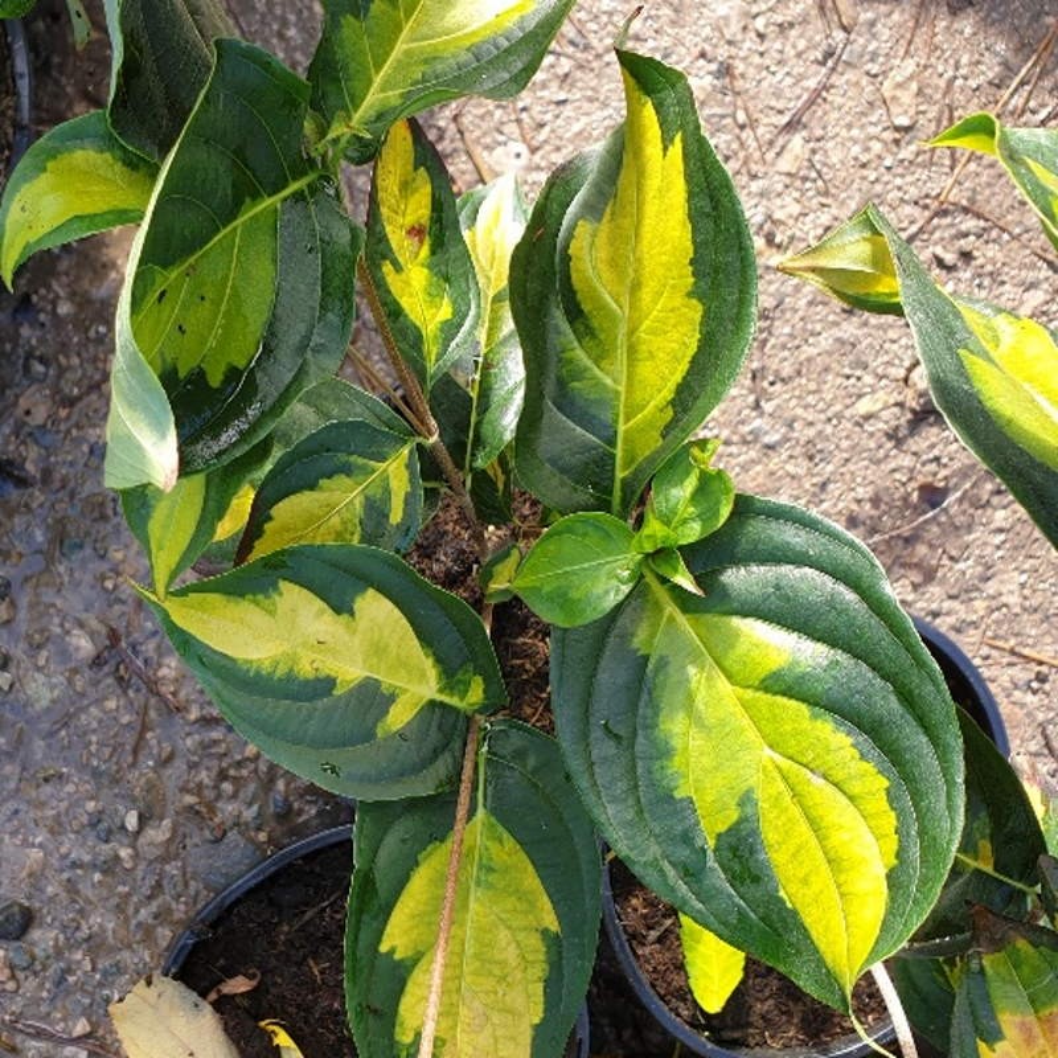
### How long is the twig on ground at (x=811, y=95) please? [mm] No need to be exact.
51

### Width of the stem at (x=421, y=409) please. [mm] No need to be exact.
4

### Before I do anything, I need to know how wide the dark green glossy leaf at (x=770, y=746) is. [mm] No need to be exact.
82

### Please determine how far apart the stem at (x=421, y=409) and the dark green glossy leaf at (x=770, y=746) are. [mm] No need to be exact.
123

